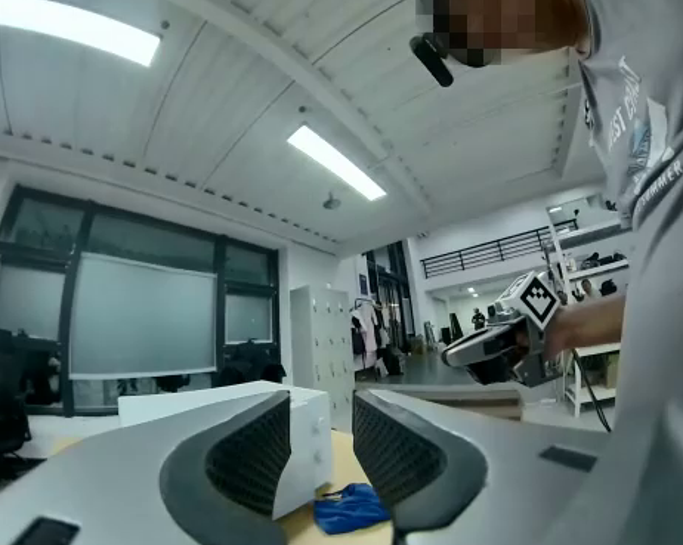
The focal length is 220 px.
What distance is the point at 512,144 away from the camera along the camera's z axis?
2032 mm

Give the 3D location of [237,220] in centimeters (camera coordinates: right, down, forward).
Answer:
(-137.2, -70.1, 274.7)

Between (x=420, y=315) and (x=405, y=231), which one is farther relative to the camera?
(x=420, y=315)

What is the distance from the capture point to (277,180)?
247.6 cm

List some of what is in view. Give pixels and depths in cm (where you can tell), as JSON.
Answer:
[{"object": "white microwave", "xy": [308, 432], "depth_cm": 43.6}, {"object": "blue cloth", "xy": [348, 510]}]

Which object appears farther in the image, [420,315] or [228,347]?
[420,315]

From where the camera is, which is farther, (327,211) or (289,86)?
(327,211)

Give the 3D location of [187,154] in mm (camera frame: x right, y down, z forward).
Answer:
(-1525, -1219, 1813)

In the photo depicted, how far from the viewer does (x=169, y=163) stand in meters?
1.842

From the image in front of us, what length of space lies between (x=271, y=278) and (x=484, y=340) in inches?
138.55

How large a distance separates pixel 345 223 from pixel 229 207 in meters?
1.840

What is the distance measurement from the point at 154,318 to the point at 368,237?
353.0 cm

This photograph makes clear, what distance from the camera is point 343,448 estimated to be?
68.0 centimetres

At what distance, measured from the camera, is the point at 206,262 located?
2.769 metres

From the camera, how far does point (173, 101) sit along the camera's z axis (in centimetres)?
124.8

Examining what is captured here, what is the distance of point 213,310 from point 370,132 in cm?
273.3

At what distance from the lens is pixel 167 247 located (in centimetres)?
237.4

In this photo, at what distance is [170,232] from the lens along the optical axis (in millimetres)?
2431
